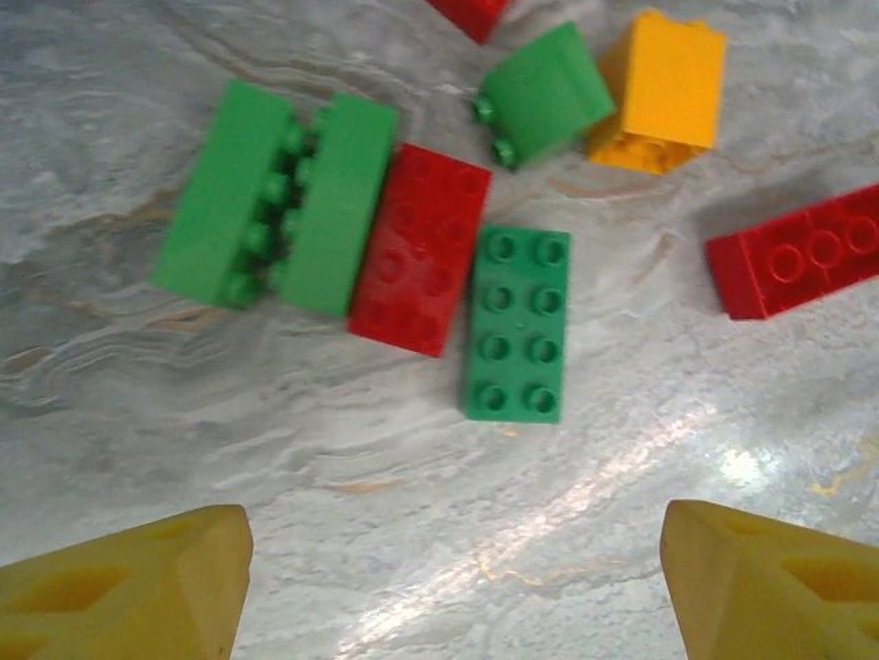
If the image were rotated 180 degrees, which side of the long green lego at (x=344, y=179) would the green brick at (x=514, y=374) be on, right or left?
Left.
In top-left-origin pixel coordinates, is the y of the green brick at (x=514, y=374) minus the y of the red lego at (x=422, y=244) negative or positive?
Positive.
